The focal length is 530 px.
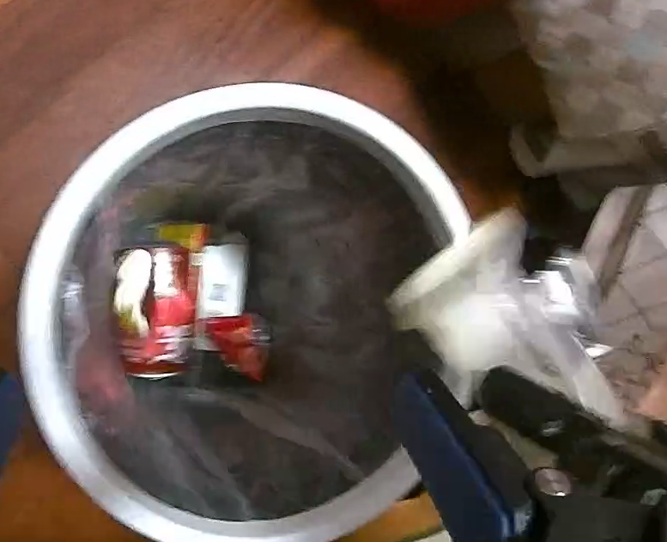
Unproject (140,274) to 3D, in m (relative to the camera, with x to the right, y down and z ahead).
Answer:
(-0.146, 0.004, 0.383)

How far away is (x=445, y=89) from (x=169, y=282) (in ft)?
1.46

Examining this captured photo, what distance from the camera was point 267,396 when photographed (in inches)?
17.06

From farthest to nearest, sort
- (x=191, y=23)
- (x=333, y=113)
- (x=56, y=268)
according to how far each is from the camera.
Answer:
(x=191, y=23), (x=333, y=113), (x=56, y=268)

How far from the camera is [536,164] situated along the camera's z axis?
0.64m

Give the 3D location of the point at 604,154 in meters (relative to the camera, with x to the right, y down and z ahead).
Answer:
(0.329, -0.126, 0.557)

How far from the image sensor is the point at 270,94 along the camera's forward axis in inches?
10.01

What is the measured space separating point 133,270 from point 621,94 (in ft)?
1.52

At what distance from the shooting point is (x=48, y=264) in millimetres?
210

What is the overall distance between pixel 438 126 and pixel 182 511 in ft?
1.76

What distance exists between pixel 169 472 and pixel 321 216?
203 millimetres

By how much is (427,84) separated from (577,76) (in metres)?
0.23

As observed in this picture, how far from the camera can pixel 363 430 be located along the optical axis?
33.5 centimetres

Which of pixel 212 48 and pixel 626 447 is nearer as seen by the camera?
pixel 626 447

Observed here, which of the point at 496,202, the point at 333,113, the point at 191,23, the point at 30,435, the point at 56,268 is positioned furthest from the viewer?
the point at 496,202

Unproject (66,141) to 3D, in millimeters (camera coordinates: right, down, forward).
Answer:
(-254, -125, 449)

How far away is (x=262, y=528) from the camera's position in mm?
263

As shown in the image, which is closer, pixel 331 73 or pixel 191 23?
pixel 191 23

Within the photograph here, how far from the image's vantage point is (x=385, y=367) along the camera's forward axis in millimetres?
357

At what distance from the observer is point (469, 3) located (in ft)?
1.58

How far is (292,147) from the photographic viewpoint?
305 mm

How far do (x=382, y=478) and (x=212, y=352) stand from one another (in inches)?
8.81
